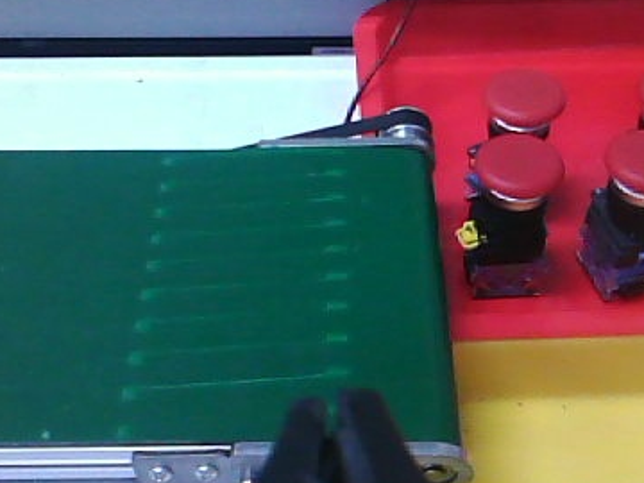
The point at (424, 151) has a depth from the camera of 0.398 m.
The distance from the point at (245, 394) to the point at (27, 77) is 0.322 m.
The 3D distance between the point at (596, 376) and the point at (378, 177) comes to 0.127 m.
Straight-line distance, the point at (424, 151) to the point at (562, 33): 0.195 m.
